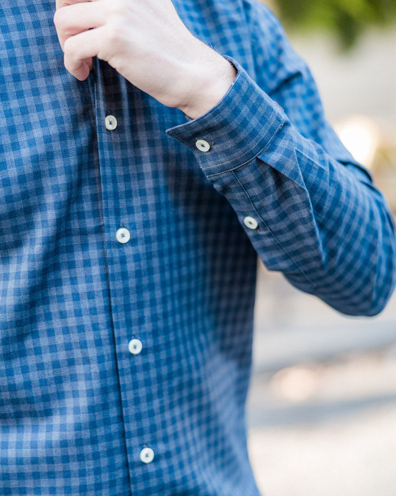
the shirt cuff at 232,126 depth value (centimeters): 58.3
